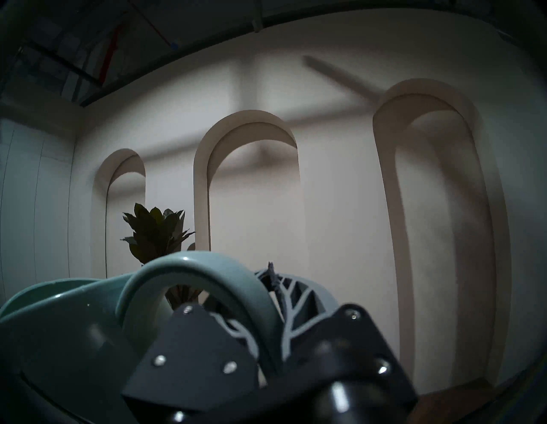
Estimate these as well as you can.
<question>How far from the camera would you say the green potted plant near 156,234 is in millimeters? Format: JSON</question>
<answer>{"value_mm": 1294}</answer>
